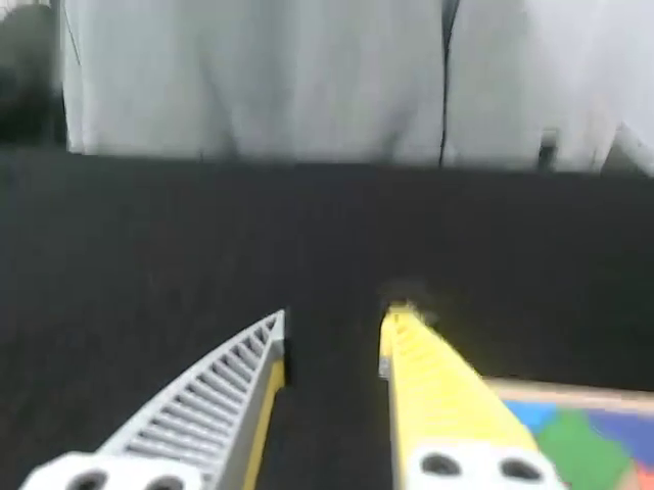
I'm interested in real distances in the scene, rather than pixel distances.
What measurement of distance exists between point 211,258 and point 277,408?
0.123 meters

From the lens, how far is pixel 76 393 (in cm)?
23.6

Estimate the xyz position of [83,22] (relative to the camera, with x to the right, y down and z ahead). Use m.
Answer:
(-0.266, -0.247, 0.533)

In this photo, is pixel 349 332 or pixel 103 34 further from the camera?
pixel 103 34

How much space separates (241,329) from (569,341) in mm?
180

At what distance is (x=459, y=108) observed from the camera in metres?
0.614

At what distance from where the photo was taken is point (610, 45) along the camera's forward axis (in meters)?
1.364

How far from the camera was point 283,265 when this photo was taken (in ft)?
1.001

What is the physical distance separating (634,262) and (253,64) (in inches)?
17.88

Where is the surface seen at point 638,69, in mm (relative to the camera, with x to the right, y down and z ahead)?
(871, -458, 1253)

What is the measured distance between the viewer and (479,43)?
58.5cm

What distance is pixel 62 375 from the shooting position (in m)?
0.245

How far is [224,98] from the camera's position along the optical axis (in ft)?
1.930

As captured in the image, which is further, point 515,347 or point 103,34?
point 103,34

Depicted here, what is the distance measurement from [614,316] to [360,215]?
171 millimetres

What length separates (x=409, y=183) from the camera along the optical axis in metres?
0.379

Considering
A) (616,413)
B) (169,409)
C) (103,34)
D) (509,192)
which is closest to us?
(169,409)

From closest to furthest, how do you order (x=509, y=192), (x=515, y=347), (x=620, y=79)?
1. (x=515, y=347)
2. (x=509, y=192)
3. (x=620, y=79)

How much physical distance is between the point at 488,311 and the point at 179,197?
0.810 ft

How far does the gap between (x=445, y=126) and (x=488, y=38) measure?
4.56 inches

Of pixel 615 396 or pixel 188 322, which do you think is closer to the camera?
pixel 615 396

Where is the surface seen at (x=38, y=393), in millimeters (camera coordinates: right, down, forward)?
(-141, 78, 236)

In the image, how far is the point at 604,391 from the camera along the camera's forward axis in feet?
0.751
